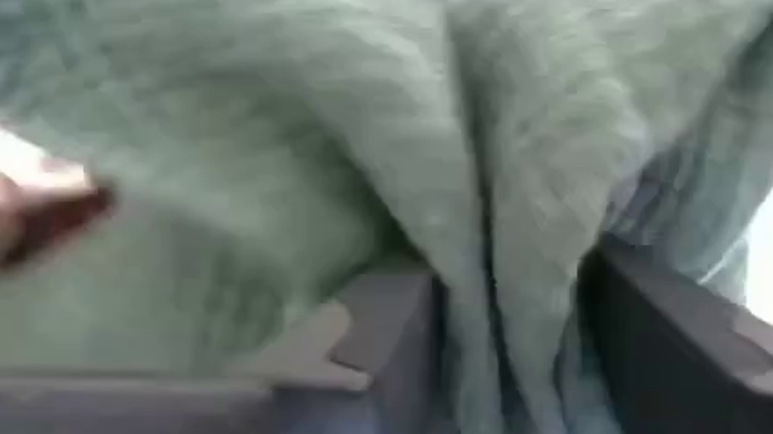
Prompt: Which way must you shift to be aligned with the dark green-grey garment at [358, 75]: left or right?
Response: left

